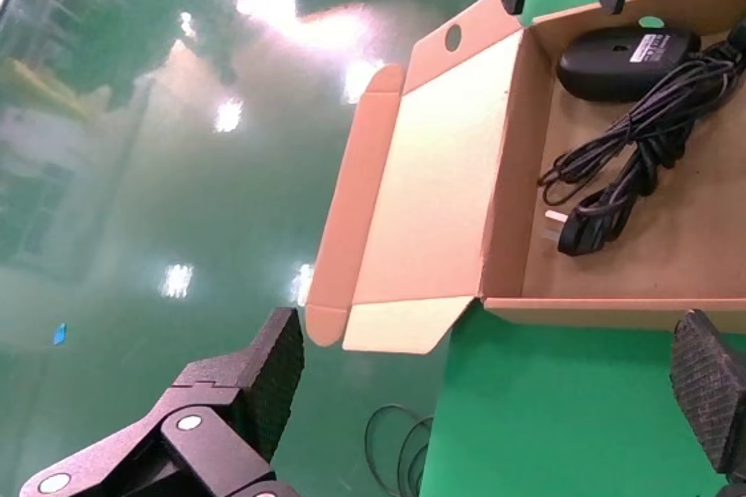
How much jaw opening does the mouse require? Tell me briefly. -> Best guess: 5.7 cm.
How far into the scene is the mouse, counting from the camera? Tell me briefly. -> Approximately 41.5 cm.
